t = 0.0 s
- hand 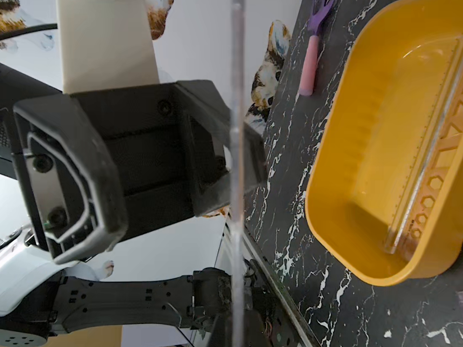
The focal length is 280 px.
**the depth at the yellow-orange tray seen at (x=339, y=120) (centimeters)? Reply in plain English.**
I'd estimate 35.2 centimeters.

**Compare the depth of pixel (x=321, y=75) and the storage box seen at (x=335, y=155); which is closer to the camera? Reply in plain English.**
It's the storage box seen at (x=335, y=155).

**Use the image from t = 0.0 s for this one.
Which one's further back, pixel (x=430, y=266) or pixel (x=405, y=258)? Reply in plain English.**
Pixel (x=405, y=258).

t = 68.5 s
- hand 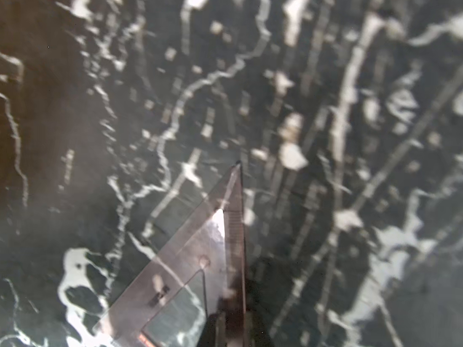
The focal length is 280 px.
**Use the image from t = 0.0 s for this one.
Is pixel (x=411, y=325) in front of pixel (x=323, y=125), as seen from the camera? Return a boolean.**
True

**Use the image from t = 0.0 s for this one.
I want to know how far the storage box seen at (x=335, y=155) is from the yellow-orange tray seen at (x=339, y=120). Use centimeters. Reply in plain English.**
Straight line: 4.2 centimeters.

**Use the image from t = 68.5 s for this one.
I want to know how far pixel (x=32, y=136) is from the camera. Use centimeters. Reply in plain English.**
Around 9.9 centimeters.

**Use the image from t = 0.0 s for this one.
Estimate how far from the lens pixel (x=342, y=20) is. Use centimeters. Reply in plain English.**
That's 48.0 centimeters.

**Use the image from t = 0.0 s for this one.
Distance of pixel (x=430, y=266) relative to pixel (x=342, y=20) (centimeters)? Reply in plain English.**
Best guess: 40.2 centimeters.

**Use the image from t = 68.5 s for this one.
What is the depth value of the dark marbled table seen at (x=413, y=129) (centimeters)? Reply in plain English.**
Estimated at 7.2 centimeters.

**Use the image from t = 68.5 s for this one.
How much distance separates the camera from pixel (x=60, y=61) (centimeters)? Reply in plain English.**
Somewhere near 9.0 centimeters.

